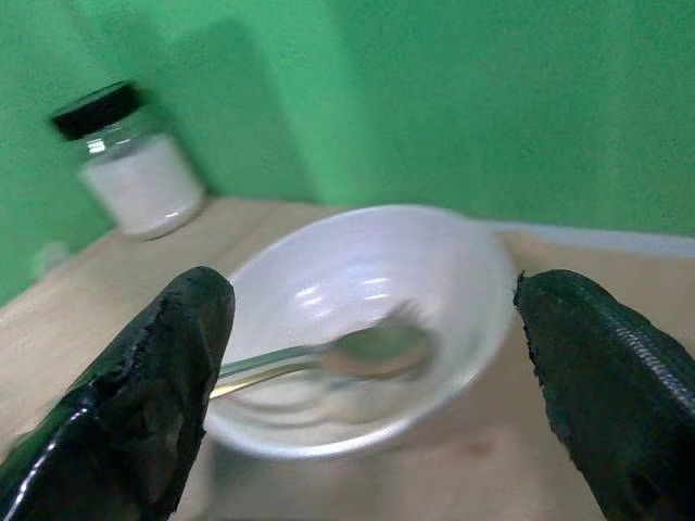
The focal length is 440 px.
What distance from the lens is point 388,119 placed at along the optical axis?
29.5 centimetres

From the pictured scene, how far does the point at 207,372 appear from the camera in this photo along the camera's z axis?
0.084 m

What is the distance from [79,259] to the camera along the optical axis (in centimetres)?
49.9

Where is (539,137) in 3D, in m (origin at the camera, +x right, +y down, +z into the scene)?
(0.104, -0.065, 0.239)

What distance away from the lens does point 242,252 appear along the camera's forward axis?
391 millimetres

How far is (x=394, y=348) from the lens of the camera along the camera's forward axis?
0.228 m

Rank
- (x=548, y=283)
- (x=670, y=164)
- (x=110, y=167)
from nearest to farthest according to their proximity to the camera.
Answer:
1. (x=548, y=283)
2. (x=670, y=164)
3. (x=110, y=167)

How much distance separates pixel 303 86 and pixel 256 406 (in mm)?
234

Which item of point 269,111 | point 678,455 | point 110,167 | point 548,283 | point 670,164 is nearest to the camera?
point 678,455

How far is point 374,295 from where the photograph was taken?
25.4 centimetres

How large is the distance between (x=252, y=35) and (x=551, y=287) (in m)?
0.314

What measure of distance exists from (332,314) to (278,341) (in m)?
0.036

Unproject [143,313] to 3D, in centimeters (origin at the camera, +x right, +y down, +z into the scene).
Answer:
(-3.5, 1.0, 7.6)

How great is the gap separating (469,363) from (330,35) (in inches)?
8.83

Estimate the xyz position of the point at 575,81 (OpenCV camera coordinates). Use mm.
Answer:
(109, -85, 211)

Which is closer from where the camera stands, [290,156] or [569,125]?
[569,125]

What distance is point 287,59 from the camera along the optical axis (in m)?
0.317

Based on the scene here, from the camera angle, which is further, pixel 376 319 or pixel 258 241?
pixel 258 241

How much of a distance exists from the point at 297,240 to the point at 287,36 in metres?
0.150

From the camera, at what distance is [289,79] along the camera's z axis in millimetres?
329

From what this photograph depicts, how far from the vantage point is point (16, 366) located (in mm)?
370

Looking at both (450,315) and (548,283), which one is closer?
(548,283)

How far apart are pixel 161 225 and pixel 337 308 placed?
29.6cm
